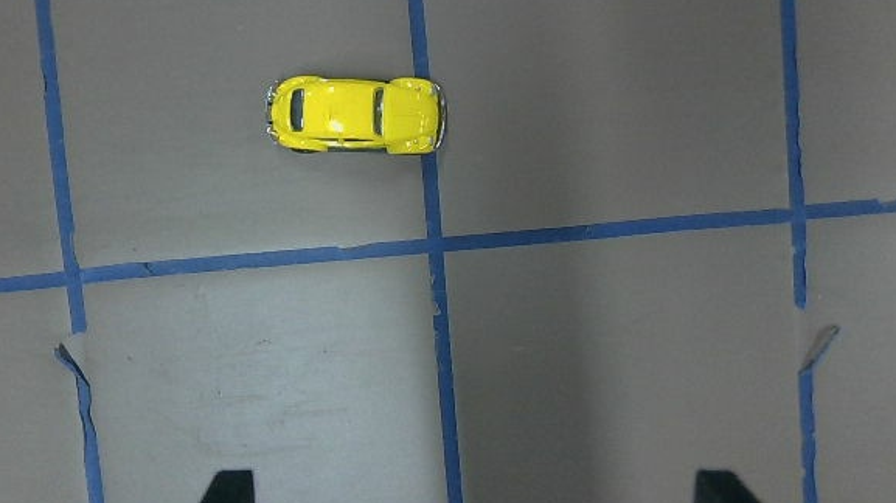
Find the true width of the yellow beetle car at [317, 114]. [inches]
Around 1.7 inches, I'd say.

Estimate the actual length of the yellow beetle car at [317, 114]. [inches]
I'd say 4.4 inches.

